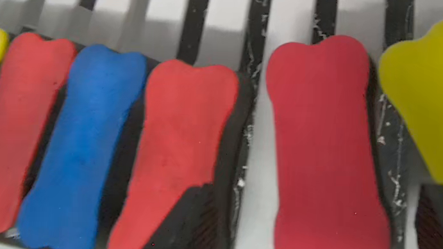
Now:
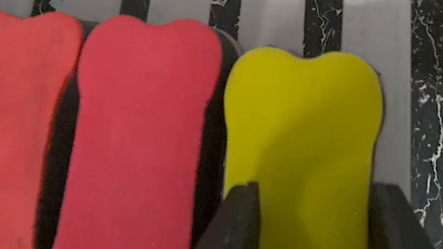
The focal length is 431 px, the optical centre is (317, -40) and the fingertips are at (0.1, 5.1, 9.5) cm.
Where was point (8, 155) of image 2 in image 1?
[187, 166]
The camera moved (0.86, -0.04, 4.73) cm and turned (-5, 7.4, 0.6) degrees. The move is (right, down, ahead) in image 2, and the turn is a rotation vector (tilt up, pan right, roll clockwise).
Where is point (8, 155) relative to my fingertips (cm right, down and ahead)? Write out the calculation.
Match in image 1: (187, 166)
Lens distortion: small
Corrected for the turn = (187, 166) rotated by (5, -7.4, -0.6) degrees = (132, 132)
Shift in x = 132 − 8 = 124 px
Pixels from centre = 132 − 317 = -185 px
Depth = (focal length × move right − pixels from centre × move ahead) ÷ shift = (431 × 0.86 − (-185) × 4.73) ÷ 124 = (370.66 − (-875.05)) ÷ 124 = 1245.71 ÷ 124 = 10.0 cm
Right of the camera ≈ -7.1 cm
Down from the camera ≈ 4.3 cm
From the fingertips = (right, down, depth) − fingertips = (-7.1, 4.3, 10.0) − (0.1, 5.1, 9.5) = (-7.2, -0.8, 0.5) cm
Between the fingers? no
